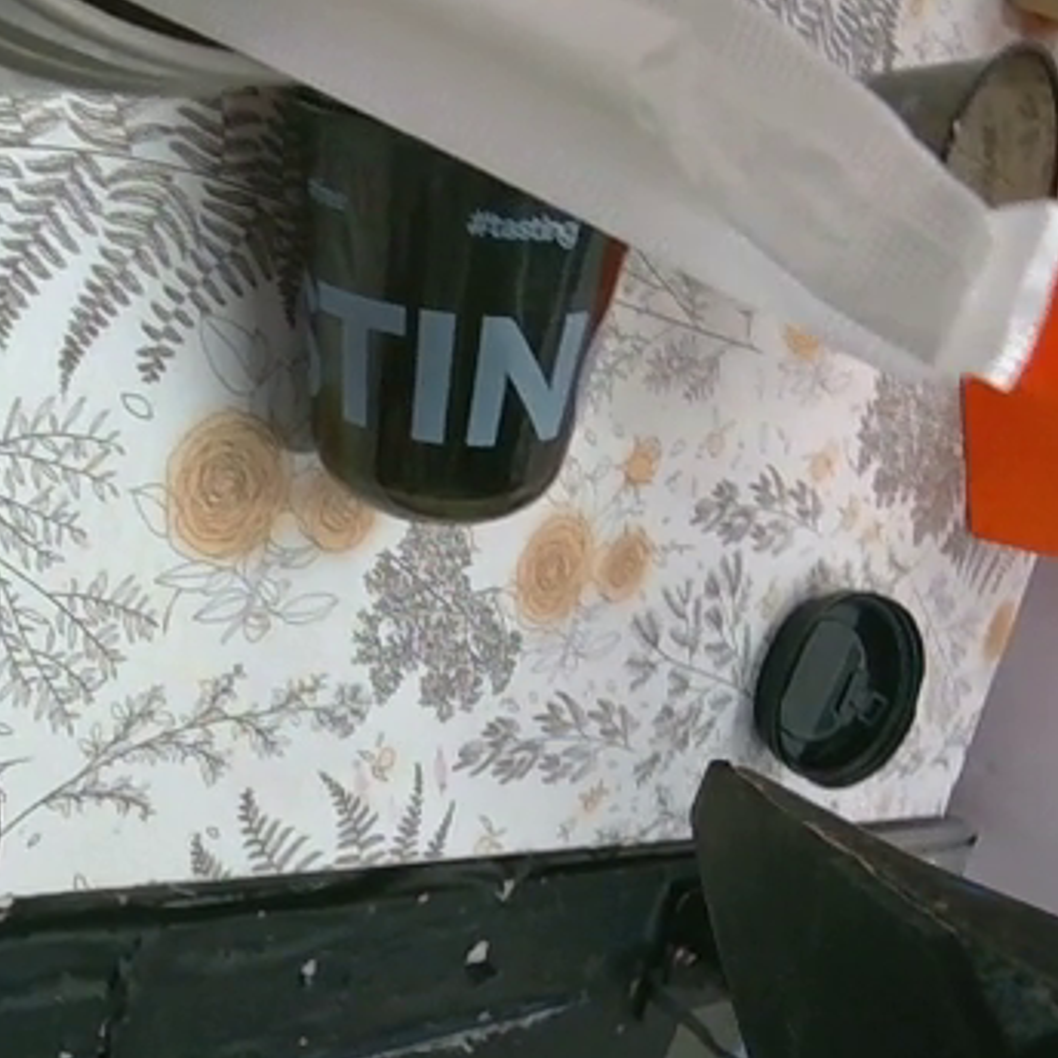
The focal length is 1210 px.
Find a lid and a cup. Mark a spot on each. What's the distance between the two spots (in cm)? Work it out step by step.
Lid: at (844, 662), depth ≈ 56.4 cm
Cup: at (453, 293), depth ≈ 25.8 cm
Difference in the image plane ≈ 22.4 cm
Depth difference = 56.4 - 25.8 = 30.6 cm
Straight-line distance = √(difference in the image plane² + depth difference²) = √(22.4² + 30.6²) = 37.9 cm
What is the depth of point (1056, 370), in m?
0.58
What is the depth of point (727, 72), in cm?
8.5
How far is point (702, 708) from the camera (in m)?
0.52
